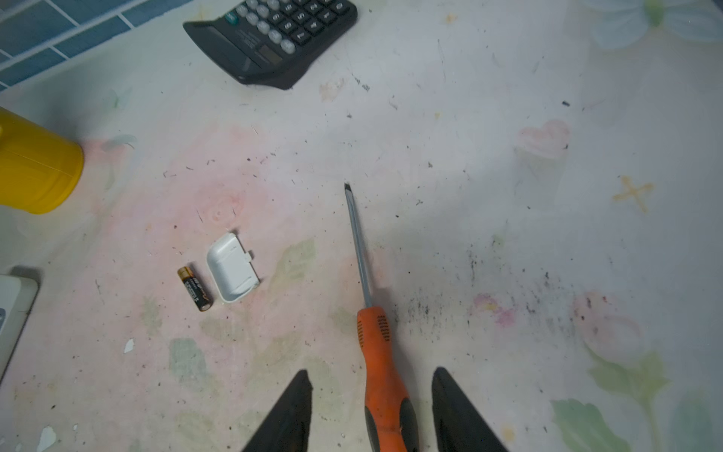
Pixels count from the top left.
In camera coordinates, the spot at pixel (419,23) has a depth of ten inches.
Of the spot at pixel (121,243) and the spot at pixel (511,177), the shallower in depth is the spot at pixel (511,177).
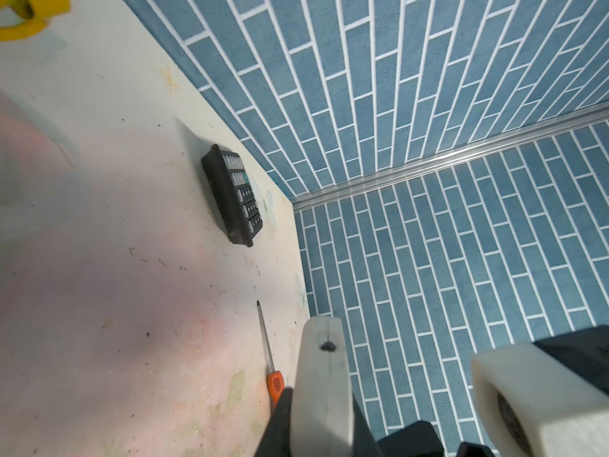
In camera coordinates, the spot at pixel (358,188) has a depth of thirty inches.
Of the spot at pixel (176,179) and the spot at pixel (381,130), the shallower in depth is the spot at pixel (176,179).
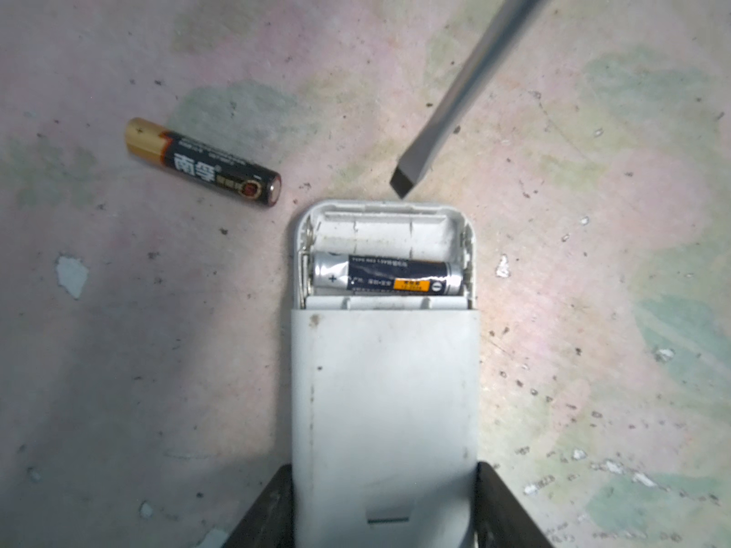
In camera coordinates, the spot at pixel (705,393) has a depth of four inches.
